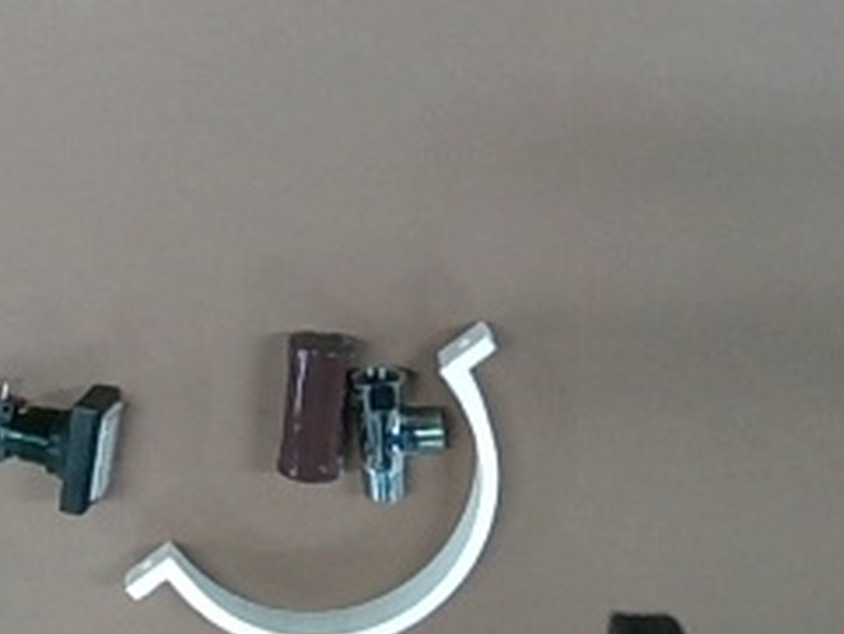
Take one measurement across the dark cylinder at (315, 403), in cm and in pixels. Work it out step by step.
Physical span: about 6.5 cm
Opposite edges: (309, 482), (322, 336)
Apparent span = sqrt((322 - 309)^2 + (482 - 336)^2) = 147 px
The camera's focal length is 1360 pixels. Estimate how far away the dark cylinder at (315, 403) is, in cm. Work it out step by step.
Depth = focal length * physical span / apparent span = 1360 * 6.5 / 147 = 60.1 cm
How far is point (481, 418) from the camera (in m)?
0.587
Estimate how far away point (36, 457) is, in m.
0.594
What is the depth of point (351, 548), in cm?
62.4
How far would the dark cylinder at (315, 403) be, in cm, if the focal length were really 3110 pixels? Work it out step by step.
Depth = focal length * physical span / apparent span = 3110 * 6.5 / 147 = 137.5 cm
